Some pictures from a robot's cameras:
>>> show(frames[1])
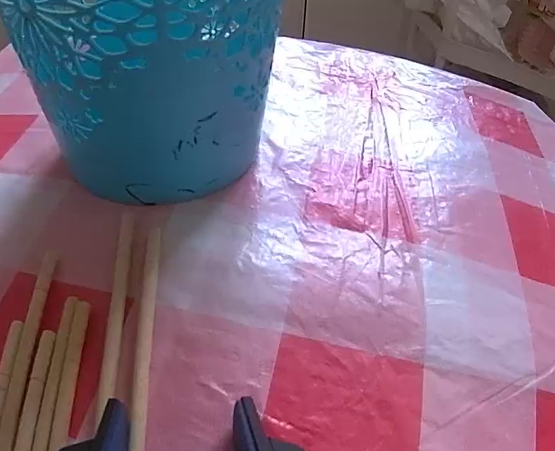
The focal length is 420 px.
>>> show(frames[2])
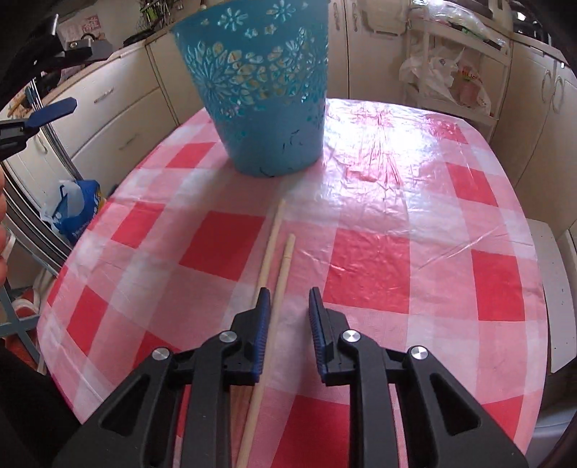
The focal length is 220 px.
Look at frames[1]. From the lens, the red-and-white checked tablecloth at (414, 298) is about 160mm away.
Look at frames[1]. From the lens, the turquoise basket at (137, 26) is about 114mm away.
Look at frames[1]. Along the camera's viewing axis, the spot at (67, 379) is 118mm out.
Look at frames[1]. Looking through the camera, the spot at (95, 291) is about 146mm away.
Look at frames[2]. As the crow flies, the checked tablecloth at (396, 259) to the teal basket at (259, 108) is 144mm.
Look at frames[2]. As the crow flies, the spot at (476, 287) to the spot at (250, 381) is 153mm.
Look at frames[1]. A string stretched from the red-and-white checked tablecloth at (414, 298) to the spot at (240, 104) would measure 102mm.
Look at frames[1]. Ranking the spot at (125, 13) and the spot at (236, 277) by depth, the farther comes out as the spot at (236, 277).
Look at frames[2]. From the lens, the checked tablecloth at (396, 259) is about 137mm away.
